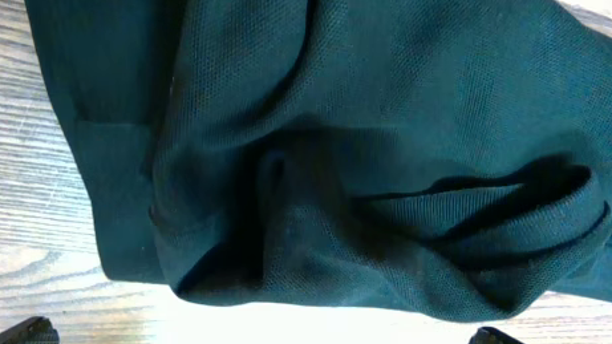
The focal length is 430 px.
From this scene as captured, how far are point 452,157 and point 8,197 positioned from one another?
0.600ft

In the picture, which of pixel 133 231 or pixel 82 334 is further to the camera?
pixel 82 334

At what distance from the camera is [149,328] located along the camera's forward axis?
24.5 centimetres

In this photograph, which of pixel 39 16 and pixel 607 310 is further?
pixel 607 310

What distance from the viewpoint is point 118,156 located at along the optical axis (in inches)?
6.45

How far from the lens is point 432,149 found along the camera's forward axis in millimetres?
153

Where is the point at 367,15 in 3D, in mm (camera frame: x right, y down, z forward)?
(17, -43, 123)

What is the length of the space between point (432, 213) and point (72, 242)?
0.164 meters

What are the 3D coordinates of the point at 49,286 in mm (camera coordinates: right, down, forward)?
(-135, 60, 212)

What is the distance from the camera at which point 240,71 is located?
114 millimetres

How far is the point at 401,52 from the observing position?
133 millimetres

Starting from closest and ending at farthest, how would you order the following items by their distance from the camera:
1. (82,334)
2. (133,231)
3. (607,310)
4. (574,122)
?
(574,122)
(133,231)
(82,334)
(607,310)

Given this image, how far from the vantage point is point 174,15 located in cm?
13.9

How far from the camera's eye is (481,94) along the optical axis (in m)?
0.145

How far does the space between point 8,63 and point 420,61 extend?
5.49 inches

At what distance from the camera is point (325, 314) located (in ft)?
0.840

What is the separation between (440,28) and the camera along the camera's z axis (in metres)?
0.133

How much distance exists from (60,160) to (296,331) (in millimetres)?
170

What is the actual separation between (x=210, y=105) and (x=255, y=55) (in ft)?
0.060

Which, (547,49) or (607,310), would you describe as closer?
(547,49)

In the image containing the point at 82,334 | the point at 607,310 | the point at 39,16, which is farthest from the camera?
the point at 607,310

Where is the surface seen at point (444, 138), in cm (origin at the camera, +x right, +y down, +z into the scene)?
(4.6, -1.1, 15.1)

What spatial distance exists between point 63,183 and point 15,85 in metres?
0.046
